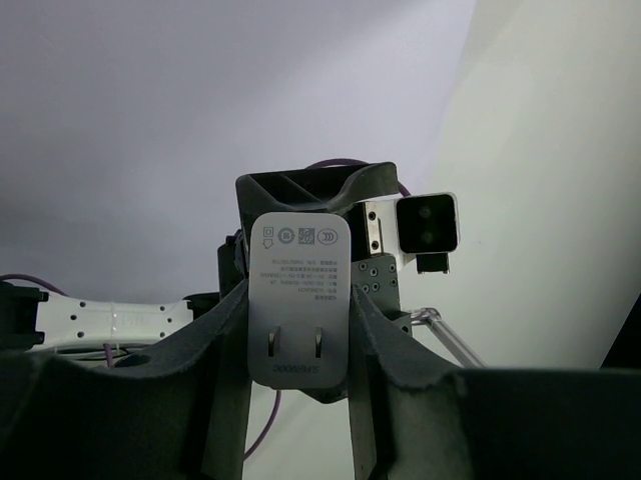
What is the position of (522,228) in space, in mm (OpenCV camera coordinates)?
(523, -36, 1004)

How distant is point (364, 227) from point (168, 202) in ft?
1.746

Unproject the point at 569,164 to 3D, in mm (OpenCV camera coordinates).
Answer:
(617, -193, 957)

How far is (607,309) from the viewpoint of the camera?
1.282 m

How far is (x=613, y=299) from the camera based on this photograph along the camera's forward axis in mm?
1266

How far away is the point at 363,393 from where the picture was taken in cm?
8.3

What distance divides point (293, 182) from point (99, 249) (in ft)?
2.033

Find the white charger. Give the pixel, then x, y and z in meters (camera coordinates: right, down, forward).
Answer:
[301, 290], at (-0.005, 0.015, 0.120)

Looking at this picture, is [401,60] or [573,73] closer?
[401,60]

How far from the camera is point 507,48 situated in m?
0.767

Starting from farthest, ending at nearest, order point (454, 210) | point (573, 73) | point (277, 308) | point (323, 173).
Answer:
point (573, 73) > point (454, 210) > point (323, 173) > point (277, 308)

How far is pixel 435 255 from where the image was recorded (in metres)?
0.285

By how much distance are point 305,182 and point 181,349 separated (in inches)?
6.29

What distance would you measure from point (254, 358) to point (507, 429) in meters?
0.097

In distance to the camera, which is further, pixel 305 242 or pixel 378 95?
pixel 378 95

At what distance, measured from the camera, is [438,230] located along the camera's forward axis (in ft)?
0.914

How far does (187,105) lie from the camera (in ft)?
2.092

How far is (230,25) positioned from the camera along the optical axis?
0.606 m
